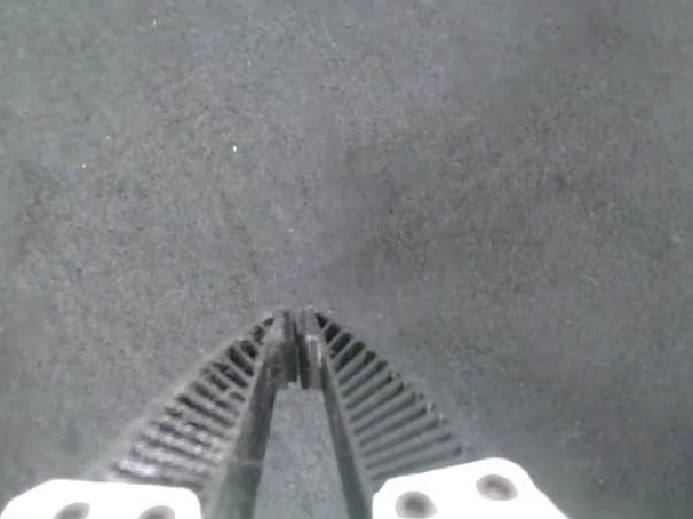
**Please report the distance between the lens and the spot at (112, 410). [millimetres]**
162

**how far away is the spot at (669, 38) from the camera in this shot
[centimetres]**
16.0

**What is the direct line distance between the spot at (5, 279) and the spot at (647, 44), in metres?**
0.213

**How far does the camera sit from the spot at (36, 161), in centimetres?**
16.4

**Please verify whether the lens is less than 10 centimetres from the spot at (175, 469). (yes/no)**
yes

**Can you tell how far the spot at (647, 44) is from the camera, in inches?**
6.3

